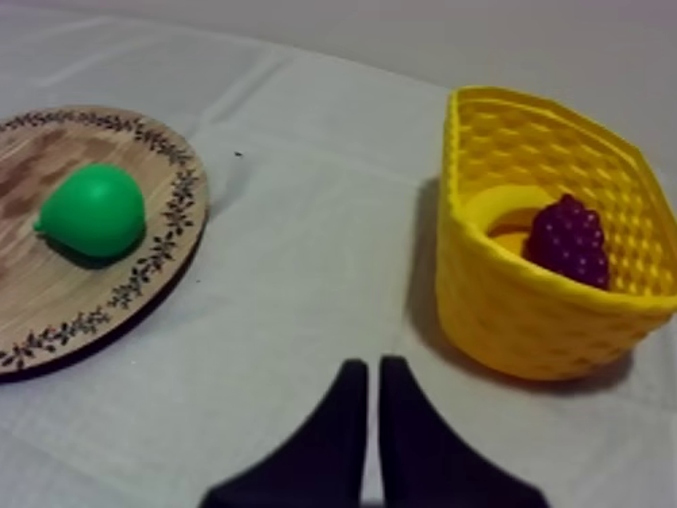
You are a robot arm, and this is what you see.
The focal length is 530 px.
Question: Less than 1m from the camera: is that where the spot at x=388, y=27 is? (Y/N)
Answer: Y

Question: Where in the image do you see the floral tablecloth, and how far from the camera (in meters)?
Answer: I can't answer that: there isn't a floral tablecloth in the photo.

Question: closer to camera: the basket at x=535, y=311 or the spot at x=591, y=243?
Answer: The basket at x=535, y=311, by the look of it.

